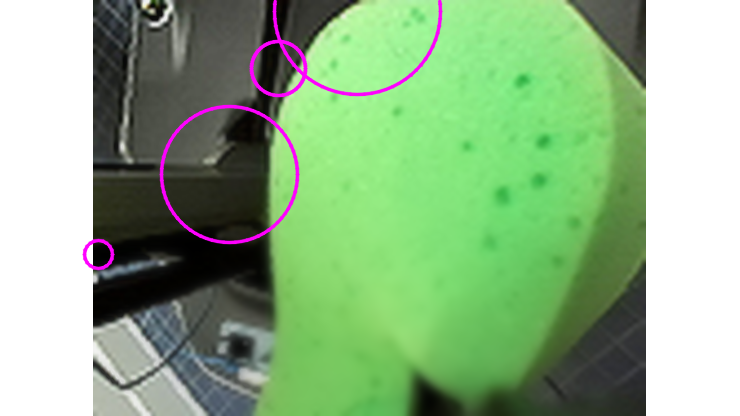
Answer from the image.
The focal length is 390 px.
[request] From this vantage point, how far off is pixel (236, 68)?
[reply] 49.9 cm
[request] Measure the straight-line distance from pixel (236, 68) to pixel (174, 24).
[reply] 11.5 cm
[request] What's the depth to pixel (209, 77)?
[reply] 51.1 cm
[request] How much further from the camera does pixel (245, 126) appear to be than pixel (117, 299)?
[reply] 30.1 cm
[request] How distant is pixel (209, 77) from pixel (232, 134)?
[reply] 9.7 cm
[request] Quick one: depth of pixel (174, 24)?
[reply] 52.2 cm
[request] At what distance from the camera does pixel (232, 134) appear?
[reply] 47.7 cm
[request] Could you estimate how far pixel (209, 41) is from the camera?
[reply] 50.8 cm
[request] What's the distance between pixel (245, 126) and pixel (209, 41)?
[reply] 12.4 cm
